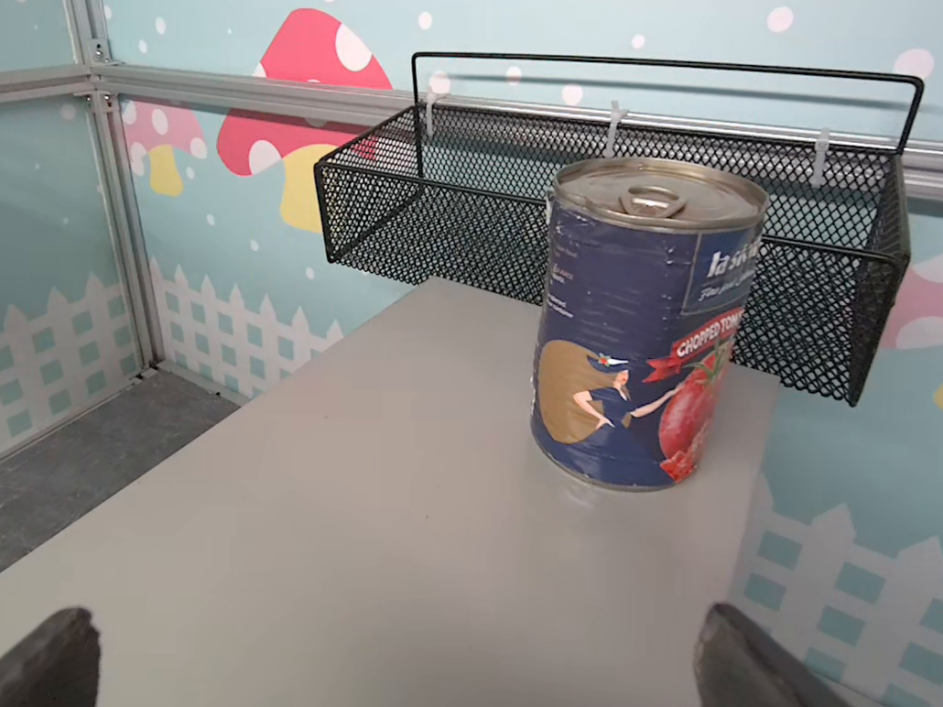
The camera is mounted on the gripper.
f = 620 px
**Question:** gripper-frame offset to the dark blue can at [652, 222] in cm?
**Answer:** right: 8.6, up: 1.8 and forward: 12.7

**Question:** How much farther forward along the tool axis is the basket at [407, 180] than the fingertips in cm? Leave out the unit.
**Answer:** 35.0

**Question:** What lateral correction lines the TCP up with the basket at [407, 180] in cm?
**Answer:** right: 1.3

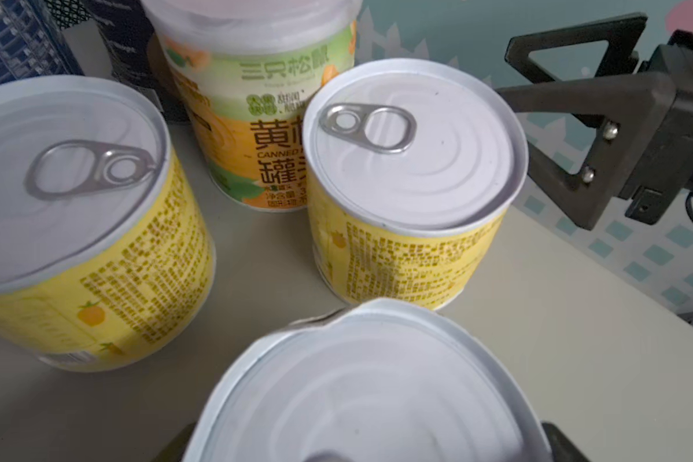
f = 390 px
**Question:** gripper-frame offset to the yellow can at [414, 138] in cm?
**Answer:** right: 1.7, up: 5.4 and forward: 6.8

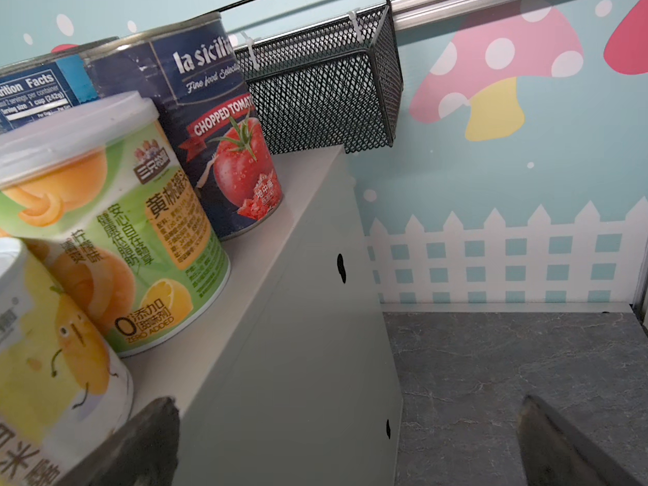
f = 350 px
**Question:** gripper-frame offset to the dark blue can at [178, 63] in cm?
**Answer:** left: 8.0, up: 7.6 and forward: 12.2

